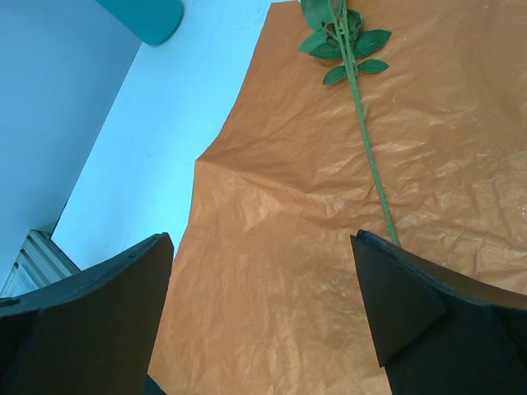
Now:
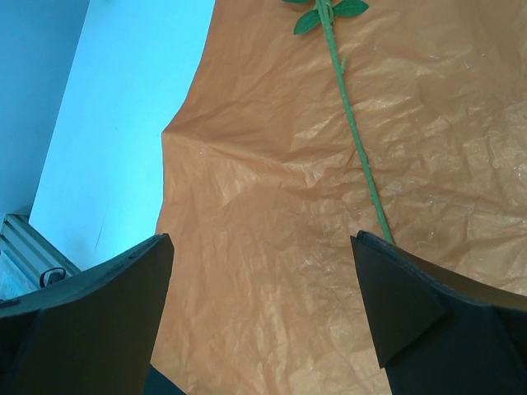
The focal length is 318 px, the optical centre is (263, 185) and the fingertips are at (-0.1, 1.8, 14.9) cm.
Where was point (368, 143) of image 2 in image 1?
[385, 180]
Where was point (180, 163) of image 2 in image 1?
[209, 189]
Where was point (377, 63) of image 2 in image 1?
[395, 113]
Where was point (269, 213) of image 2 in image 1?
[290, 239]
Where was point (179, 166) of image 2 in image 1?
[207, 192]
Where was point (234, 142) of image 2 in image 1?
[262, 173]
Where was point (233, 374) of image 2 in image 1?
out of view
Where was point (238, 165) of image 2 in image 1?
[264, 194]
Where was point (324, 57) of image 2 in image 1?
[348, 105]
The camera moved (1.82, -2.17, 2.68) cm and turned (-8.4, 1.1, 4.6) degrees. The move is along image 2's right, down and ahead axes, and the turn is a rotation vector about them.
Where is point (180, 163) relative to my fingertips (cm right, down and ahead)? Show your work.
Same point in image 1: (209, 189)
Lens distortion: small
Corrected for the turn = (209, 189) rotated by (8.4, -1.1, -4.6) degrees = (201, 147)
Disparity in x = 201 - 180 = 21 px
Pixels from centre = 201 - 263 = -62 px
Depth = (focal length · move right - pixels from centre · move ahead) / disparity = (318 · 1.82 - (-62) · 2.68) / 21 = (578.76 - (-166.16)) / 21 = 744.92 / 21 = 35.5 cm
Right of the camera = (x - centre x) · depth / focal length = (180 - 263) · 35.5 / 318 = -9.3 cm
Down from the camera = (y - centre y) · depth / focal length = (163 - 185) · 35.5 / 318 = -2.5 cm
From the fingertips = (right, down, depth) - fingertips = (-9.3, -2.5, 35.5) - (-0.1, 1.8, 14.9) = (-9.2, -4.3, 20.6) cm
Between the fingers? no
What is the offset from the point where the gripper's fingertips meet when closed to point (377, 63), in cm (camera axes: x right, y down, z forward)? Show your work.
Same point in image 1: (395, 113)
Lens distortion: small, but there's too little parallax to triangulate reliably
Depth ≈ 27.8 cm
Right of the camera ≈ 10.0 cm
Down from the camera ≈ -10.5 cm
From the fingertips = (right, down, depth) - fingertips = (10.0, -10.5, 27.8) - (-0.1, 1.8, 14.9) = (10.1, -12.3, 12.9) cm
Between the fingers? no
